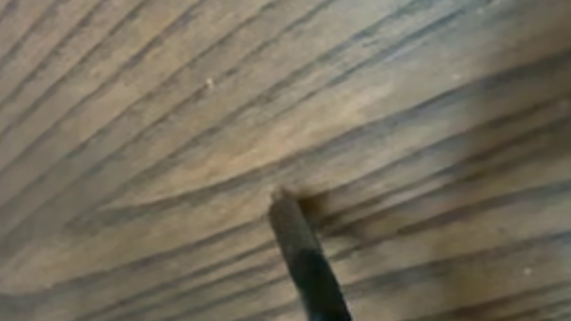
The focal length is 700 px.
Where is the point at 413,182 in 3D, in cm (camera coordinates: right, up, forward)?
(2.5, -0.4, 13.4)

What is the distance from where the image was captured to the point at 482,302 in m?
0.134

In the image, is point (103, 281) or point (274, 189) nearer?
point (274, 189)

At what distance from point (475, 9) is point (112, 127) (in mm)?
91

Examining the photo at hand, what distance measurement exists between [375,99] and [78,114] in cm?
7.7

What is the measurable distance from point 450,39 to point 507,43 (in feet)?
0.035

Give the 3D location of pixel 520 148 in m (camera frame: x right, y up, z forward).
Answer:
(0.043, 0.002, 0.122)

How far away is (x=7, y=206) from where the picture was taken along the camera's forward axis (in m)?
0.197

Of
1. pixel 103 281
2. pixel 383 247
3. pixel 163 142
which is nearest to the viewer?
pixel 383 247

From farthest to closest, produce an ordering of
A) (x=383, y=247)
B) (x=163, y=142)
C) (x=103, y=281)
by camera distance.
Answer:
(x=103, y=281) → (x=163, y=142) → (x=383, y=247)

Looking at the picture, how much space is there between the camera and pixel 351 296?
14.9 centimetres

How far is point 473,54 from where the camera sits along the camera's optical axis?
0.399 feet

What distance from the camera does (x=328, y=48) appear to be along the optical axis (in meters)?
0.136

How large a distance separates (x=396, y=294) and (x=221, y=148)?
49mm

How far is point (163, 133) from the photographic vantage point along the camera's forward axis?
0.534 ft

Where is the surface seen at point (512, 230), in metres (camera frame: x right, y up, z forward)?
(0.043, -0.013, 0.127)

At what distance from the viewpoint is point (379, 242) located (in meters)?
0.142

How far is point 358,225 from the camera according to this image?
0.143m

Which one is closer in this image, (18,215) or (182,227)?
(182,227)

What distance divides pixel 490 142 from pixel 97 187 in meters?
0.100

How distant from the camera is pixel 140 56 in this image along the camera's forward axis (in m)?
0.160

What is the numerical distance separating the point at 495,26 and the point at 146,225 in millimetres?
97

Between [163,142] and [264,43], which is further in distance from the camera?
[163,142]
